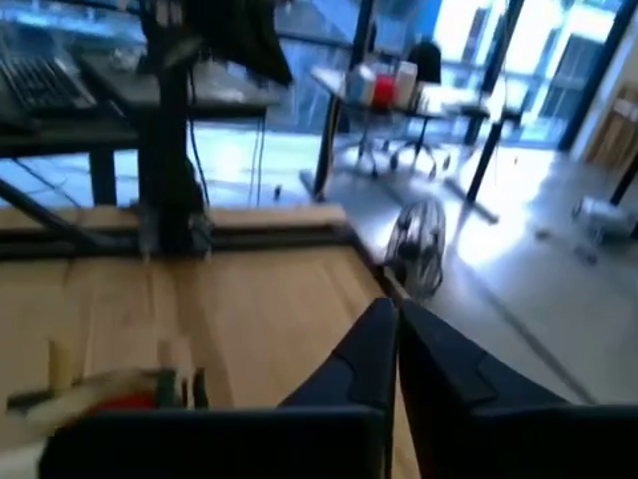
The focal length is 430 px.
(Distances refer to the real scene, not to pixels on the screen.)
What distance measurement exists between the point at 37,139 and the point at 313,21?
10.013ft

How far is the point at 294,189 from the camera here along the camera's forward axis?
3059mm

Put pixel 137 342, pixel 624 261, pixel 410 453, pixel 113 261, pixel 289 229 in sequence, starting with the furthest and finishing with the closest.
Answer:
1. pixel 624 261
2. pixel 289 229
3. pixel 113 261
4. pixel 137 342
5. pixel 410 453

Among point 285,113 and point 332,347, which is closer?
point 332,347

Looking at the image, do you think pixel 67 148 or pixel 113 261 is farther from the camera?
pixel 67 148

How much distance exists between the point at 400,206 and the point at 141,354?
8.796 feet

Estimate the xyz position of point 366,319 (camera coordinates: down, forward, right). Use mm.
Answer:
(17, 91, 10)

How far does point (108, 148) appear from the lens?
110.9cm

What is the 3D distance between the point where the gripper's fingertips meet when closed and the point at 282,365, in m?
0.57

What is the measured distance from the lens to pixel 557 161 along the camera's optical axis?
4765 millimetres

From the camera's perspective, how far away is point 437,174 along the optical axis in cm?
380.2

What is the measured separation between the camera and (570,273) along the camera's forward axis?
2.75 metres

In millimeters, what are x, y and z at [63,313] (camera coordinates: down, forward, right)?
(109, 671, -374)

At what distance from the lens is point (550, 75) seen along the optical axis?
14.594 ft

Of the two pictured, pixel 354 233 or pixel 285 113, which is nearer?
pixel 354 233

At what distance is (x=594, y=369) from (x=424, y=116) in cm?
167.7

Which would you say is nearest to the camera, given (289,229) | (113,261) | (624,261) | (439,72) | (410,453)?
(410,453)

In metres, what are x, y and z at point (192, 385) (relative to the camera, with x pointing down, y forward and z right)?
(0.194, 0.592, -0.167)

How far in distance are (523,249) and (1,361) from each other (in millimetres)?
2986

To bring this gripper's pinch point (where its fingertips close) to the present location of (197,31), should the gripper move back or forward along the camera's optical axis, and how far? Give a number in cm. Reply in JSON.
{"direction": "forward", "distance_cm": 30.4}

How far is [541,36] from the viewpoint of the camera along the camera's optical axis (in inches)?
165.19

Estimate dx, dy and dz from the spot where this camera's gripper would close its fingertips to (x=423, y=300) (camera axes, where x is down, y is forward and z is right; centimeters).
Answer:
(30.5, 216.4, 54.0)

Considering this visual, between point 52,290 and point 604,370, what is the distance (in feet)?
7.66

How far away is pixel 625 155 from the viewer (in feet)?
14.17

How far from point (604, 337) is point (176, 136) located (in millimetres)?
2457

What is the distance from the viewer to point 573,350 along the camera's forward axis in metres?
2.11

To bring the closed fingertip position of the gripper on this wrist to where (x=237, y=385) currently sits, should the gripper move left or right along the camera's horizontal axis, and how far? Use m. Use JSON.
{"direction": "left", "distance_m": 0.132}
